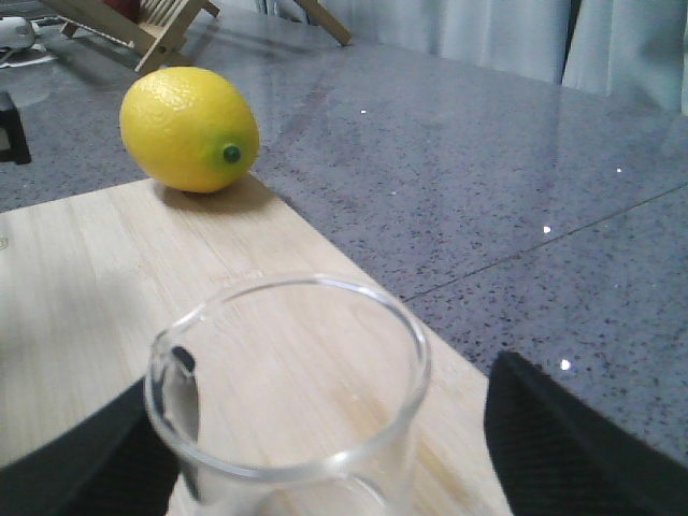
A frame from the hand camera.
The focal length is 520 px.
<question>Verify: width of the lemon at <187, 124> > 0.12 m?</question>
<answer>nope</answer>
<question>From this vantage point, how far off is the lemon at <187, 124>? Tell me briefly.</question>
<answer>The camera is separated from the lemon at <187, 124> by 251 mm.</answer>
